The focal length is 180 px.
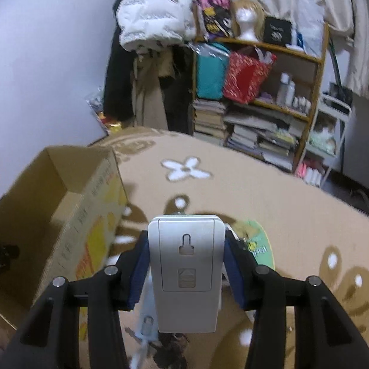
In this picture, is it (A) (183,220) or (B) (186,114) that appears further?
(B) (186,114)

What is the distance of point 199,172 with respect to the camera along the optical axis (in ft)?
1.252

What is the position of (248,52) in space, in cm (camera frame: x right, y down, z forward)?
(31.4, -65.9, 69.3)

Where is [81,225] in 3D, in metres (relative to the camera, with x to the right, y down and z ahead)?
(-0.108, 0.042, 0.167)

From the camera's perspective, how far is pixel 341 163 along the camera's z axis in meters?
0.930

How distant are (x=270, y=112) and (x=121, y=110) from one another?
2.885ft

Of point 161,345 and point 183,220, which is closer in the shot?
point 183,220

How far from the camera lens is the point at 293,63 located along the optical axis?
0.771 metres

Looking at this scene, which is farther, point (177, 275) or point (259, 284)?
point (177, 275)

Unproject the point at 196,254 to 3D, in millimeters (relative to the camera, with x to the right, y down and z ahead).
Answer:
(7, 43, 106)

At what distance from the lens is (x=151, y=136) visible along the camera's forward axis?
0.535m

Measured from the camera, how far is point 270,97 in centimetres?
90.0

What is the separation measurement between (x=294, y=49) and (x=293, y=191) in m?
0.769

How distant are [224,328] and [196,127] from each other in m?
1.105

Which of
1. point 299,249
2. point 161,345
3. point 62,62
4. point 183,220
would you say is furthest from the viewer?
point 62,62

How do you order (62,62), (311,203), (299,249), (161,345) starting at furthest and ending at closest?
(62,62)
(311,203)
(299,249)
(161,345)

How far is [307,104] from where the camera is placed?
2.492 ft

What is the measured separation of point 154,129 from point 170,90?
624mm

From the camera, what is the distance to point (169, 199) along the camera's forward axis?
319mm

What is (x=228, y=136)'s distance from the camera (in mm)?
1096

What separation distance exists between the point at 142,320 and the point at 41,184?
26.1 cm

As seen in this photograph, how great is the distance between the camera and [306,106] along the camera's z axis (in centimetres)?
77.0

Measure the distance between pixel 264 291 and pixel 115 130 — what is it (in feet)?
4.071
